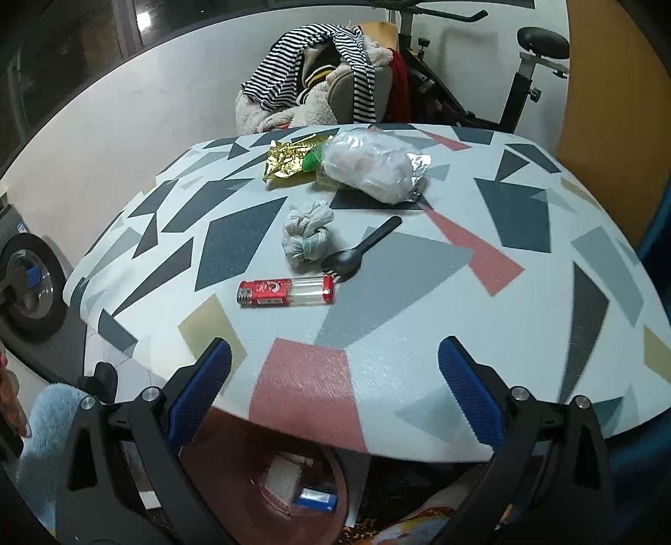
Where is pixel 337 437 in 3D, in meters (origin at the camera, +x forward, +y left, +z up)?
(0.140, -0.001, -0.108)

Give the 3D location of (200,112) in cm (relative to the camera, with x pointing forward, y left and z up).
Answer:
(89.8, 61.9, 71.4)

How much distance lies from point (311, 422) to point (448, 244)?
0.629 ft

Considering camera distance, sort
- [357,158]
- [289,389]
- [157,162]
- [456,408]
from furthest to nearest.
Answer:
[157,162] → [357,158] → [289,389] → [456,408]

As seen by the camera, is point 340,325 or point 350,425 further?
point 340,325

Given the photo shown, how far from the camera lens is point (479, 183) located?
0.968 feet

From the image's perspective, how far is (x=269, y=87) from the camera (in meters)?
0.78

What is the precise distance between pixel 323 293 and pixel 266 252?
0.09 m

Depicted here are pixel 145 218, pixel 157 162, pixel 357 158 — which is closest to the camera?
pixel 357 158

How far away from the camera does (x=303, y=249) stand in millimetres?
215

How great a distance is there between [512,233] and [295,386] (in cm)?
25.1

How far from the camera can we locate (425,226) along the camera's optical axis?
0.818 feet

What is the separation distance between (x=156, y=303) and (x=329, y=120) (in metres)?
0.64

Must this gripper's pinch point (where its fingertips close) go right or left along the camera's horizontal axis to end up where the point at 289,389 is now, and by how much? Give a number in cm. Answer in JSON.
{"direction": "left", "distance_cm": 3.3}

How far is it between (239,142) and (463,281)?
61.6 centimetres

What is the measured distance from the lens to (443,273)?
20.6 centimetres

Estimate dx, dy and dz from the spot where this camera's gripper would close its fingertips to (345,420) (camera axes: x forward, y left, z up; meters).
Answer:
(0.014, -0.005, -0.060)

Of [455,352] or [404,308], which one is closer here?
[455,352]

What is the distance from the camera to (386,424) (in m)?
0.14

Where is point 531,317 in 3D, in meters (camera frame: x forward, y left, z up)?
(0.160, -0.156, -0.039)

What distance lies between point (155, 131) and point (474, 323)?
4.269 feet

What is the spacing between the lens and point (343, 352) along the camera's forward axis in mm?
174

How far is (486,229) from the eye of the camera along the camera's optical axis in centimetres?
23.4

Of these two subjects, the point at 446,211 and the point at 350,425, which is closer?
the point at 350,425

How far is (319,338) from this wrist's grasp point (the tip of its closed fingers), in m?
0.06

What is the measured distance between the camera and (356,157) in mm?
255

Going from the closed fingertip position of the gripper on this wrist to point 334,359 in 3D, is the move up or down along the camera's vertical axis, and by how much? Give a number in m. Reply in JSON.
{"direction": "down", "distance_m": 0.026}
